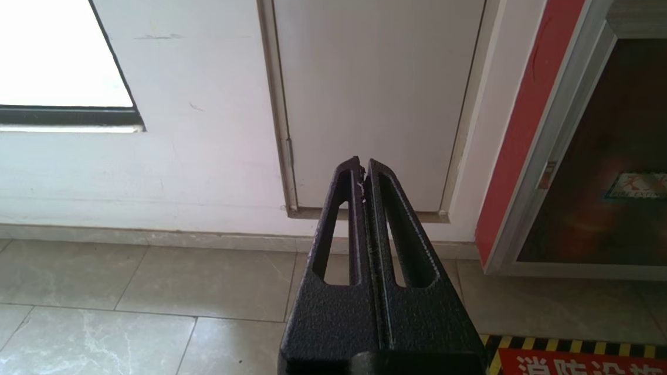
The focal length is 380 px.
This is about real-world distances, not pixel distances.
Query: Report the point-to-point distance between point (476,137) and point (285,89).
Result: Approx. 553 millimetres
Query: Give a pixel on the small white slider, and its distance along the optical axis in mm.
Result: I don't see the small white slider anywhere in the frame.
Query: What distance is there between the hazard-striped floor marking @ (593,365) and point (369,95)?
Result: Approx. 1024 millimetres
